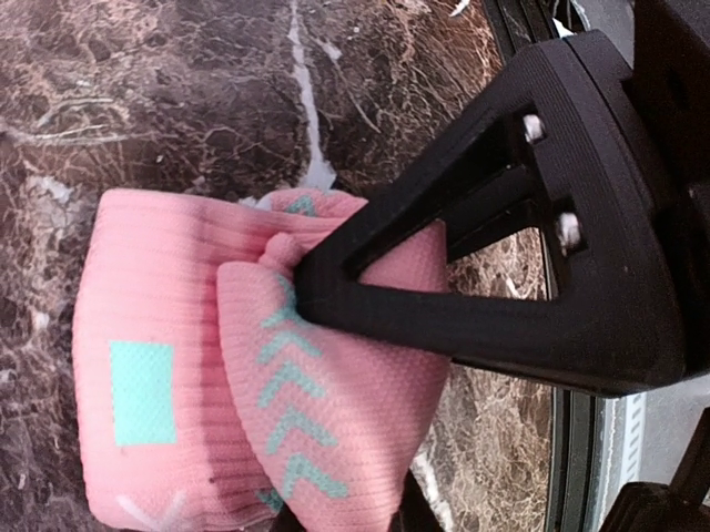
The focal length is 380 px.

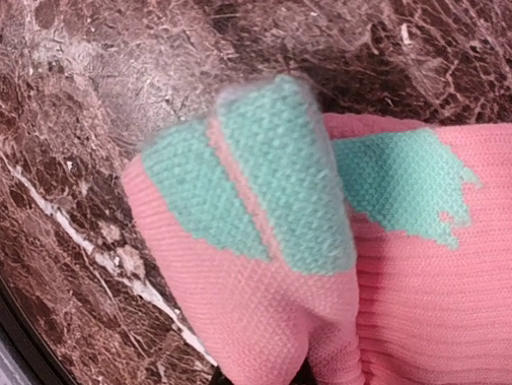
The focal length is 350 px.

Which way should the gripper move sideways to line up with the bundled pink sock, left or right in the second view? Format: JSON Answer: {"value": "right"}
